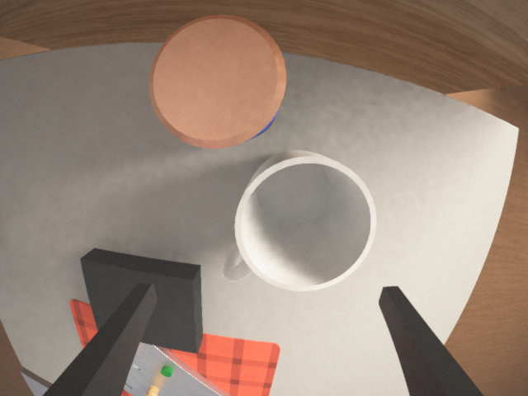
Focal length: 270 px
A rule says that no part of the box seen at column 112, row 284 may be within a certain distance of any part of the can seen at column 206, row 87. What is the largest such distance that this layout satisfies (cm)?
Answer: 12.8
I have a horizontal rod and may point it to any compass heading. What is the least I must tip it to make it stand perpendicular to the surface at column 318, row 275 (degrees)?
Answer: 0
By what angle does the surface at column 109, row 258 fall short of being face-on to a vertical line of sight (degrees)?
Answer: 90
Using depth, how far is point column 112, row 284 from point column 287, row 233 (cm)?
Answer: 18.5
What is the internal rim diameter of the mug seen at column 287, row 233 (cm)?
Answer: 7.4
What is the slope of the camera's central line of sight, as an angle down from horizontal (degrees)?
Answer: 76
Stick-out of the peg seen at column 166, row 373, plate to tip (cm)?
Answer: 0.7
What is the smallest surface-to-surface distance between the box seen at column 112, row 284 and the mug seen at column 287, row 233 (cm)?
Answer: 4.7
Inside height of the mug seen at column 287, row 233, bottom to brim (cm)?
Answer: 9.5
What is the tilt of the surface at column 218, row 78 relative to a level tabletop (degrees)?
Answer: 0
